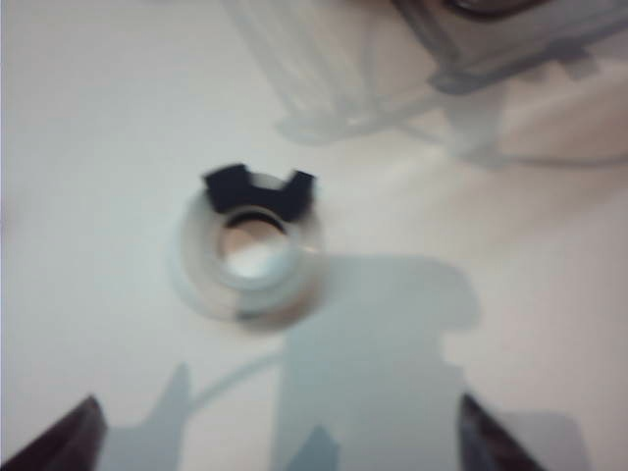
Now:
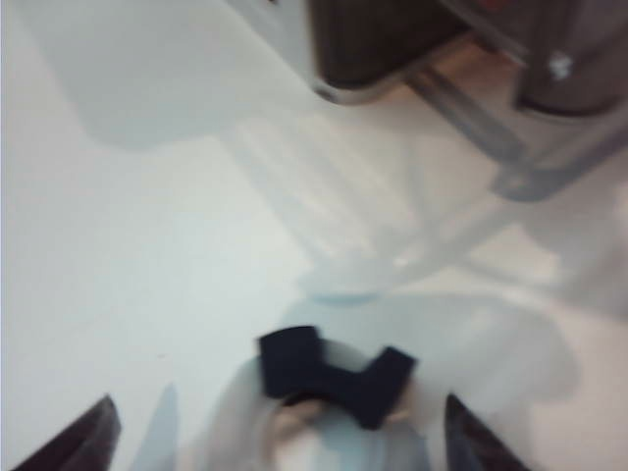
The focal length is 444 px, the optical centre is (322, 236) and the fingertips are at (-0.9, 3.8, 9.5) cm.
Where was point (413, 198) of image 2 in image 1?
[369, 77]
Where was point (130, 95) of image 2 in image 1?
out of view
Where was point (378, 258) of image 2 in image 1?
[336, 116]
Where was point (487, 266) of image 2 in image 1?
[417, 129]
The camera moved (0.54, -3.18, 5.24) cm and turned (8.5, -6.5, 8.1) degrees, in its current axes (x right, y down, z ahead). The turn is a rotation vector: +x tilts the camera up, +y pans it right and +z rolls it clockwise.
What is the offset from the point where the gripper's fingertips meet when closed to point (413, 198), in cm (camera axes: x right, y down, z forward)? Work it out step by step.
Same point in image 1: (369, 77)
Lens distortion: small
Corrected for the turn = (369, 77) rotated by (-8.5, 6.5, -8.1) degrees = (400, 138)
Shift in y = 138 - 198 = -60 px
Pixels from centre = 138 - 236 = -98 px
Depth = (focal length * move down - pixels from centre * move ahead) / shift = (444 * (-3.18) - (-98) * 5.24) / (-60) = (-1411.92 - (-513.52)) / (-60) = -898.4 / (-60) = 15.0 cm
Right of the camera = (x - centre x) * depth / focal length = (413 - 322) * 15.0 / 444 = 3.1 cm
Down from the camera = (y - centre y) * depth / focal length = (198 - 236) * 15.0 / 444 = -1.3 cm
Offset = (right, down, depth) - fingertips = (3.1, -1.3, 15.0) - (-0.9, 3.8, 9.5) = (4.0, -5.1, 5.5) cm
Between the fingers? no
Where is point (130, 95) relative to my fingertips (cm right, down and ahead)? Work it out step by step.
Same point in image 1: out of view, so can't triangulate
Depth ≈ 18.9 cm
Right of the camera = (x - centre x) * depth / focal length = (130 - 322) * 18.9 / 444 = -8.2 cm
Down from the camera = (y - centre y) * depth / focal length = (95 - 236) * 18.9 / 444 = -6.0 cm
Offset = (right, down, depth) - fingertips = (-8.2, -6.0, 18.9) - (-0.9, 3.8, 9.5) = (-7.3, -9.8, 9.4) cm
Between the fingers? no
